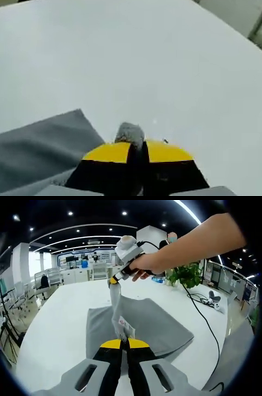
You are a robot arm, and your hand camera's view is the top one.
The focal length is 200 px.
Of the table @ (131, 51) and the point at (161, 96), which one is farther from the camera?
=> table @ (131, 51)
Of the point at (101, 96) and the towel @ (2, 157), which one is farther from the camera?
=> point at (101, 96)
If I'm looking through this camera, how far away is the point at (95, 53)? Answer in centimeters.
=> 37.9
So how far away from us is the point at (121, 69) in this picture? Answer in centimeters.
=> 36.8
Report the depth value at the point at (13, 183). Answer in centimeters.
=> 19.6
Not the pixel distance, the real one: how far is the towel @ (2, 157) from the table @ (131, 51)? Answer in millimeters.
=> 324
